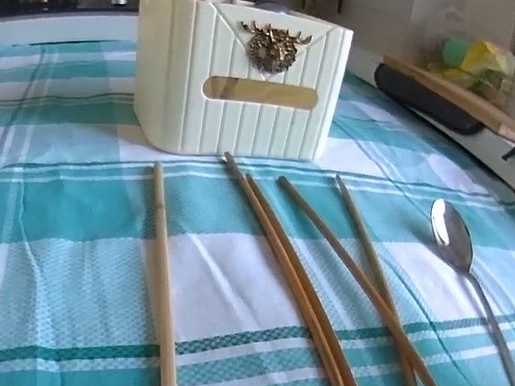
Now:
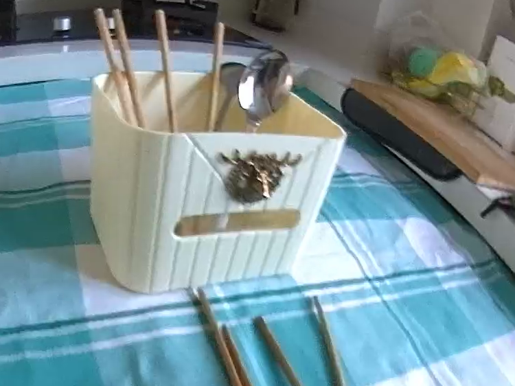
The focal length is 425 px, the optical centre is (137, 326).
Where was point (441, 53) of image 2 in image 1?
[471, 42]
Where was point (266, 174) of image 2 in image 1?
[282, 47]
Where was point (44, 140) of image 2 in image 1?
[96, 71]
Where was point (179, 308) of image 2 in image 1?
[207, 163]
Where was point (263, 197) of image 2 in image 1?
[281, 68]
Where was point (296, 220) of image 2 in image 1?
[314, 101]
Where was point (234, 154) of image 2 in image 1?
[253, 25]
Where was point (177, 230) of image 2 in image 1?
[206, 89]
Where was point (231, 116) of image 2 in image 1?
hidden
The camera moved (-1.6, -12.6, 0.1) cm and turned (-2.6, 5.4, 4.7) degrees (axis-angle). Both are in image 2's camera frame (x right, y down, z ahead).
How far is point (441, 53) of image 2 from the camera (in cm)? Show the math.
Match in image 1: (471, 42)
Lens distortion: too large to triangulate
Depth ≈ 57.0 cm
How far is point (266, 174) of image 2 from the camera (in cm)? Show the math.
Match in image 1: (282, 47)
Lens distortion: too large to triangulate
Depth ≈ 24.1 cm
